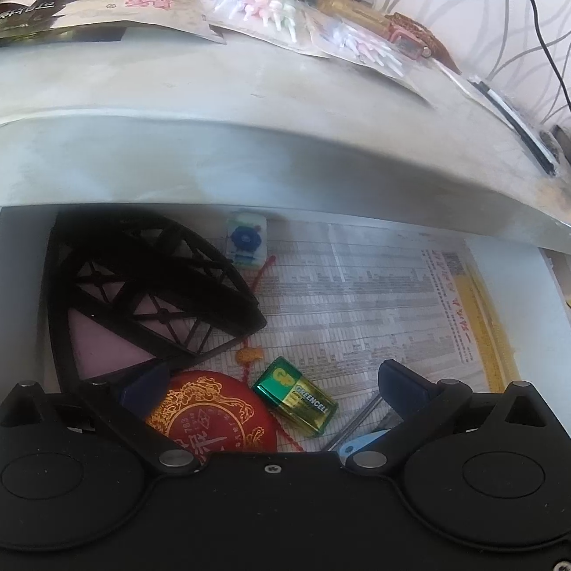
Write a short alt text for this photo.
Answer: Robot gripper over an open drawer of small items
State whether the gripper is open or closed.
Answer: Open
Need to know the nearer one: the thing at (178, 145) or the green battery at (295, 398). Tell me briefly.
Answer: the thing at (178, 145)
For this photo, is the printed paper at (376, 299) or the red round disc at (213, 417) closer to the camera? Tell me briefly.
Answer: The red round disc is closer to the camera.
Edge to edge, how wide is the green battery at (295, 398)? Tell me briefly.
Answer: Around 0.023 m across.
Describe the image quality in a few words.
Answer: Slightly soft, hazy and washed out
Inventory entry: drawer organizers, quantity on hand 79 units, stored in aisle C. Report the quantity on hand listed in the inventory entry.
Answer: The quantity on hand is 79 units.
